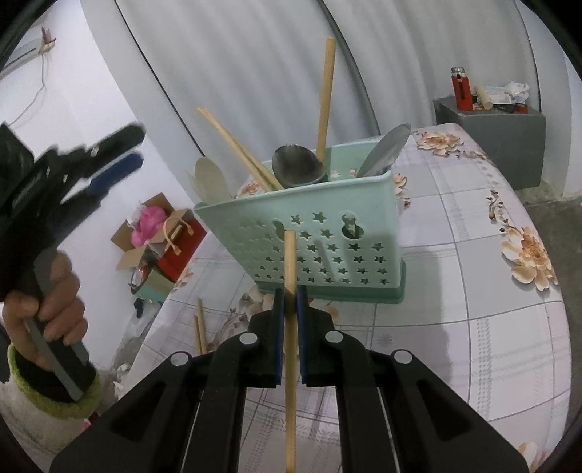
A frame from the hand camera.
Say how much deeper the floral tablecloth seen at x=473, y=255 sits than the metal spoon seen at x=298, y=167.
around 2.0 inches
Which is more close to camera, the point at x=258, y=216 or the knife blade seen at x=386, y=149?
the knife blade seen at x=386, y=149
I'm wondering how far the mint green utensil caddy seen at x=327, y=240 is from the pale spoon seen at x=209, y=178.
around 5.8 inches
What's the z-distance of the mint green utensil caddy seen at x=327, y=240 from the camera?
around 6.9 inches
How far from the camera would you say the point at x=367, y=103 is?
around 33.6 inches
what depth is the pale spoon seen at x=209, y=178 at
around 9.0 inches
How far off is the wooden chopstick seen at x=290, y=328 from whoever took this picture?
around 4.5 inches
